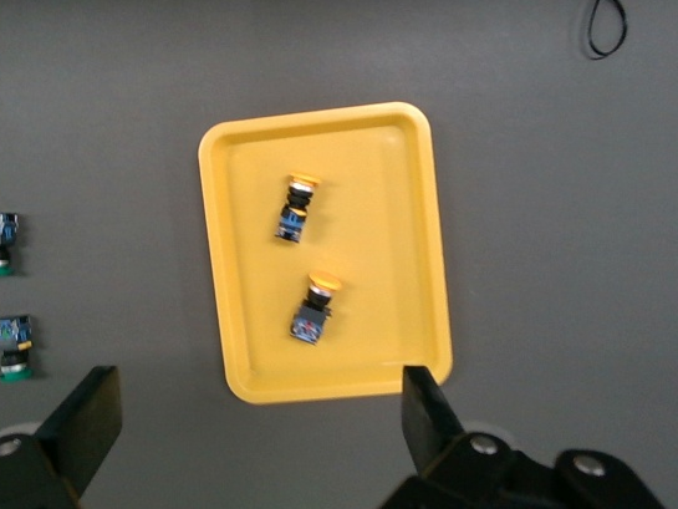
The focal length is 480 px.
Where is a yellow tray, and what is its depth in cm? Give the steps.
Location: (372, 229)
Edges: (310, 112), (344, 396)
Size in the image = sqrt((344 - 310)^2 + (396 - 112)^2) = 286 px
Real size ≈ 33.7 cm
Depth = focal length * real size / size in the image = 480 * 33.7 / 286 = 56.6 cm
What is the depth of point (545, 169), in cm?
55.9
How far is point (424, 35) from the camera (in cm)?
56.0
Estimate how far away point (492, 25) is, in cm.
55.3
